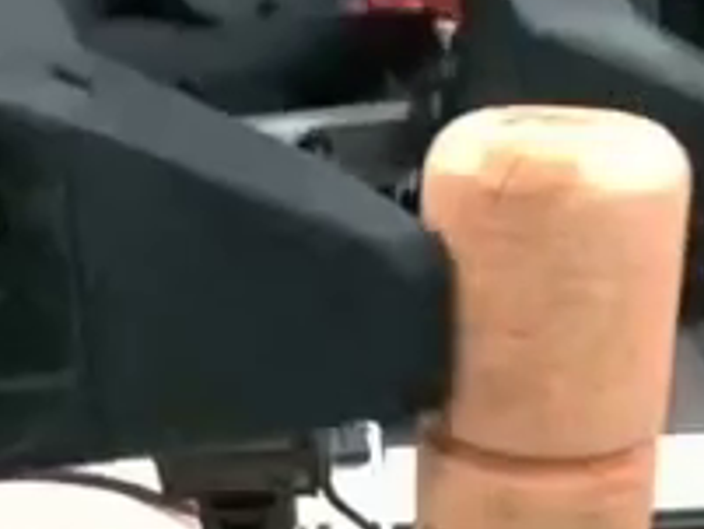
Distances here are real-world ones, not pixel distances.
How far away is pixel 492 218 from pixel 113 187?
0.121 feet

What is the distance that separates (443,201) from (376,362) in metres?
0.012

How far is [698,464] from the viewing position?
29.84 inches

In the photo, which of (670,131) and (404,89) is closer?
(670,131)

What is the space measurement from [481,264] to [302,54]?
0.097 m

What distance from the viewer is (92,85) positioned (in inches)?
4.11

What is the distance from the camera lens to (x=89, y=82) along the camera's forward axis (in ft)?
0.345

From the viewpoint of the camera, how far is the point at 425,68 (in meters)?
0.170

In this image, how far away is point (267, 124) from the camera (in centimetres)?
16.0

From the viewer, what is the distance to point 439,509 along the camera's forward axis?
0.079 meters

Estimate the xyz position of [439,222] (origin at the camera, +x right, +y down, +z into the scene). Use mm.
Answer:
(6, -3, 77)

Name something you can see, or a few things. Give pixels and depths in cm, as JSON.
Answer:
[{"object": "trowel", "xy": [544, 457], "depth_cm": 7.5}]

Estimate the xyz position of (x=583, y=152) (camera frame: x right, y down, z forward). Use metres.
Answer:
(0.015, -0.007, 0.072)

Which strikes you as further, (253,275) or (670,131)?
(670,131)

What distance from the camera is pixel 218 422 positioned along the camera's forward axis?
93 millimetres

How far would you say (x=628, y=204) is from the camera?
7.2 cm

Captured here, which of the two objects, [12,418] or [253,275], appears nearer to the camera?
[253,275]
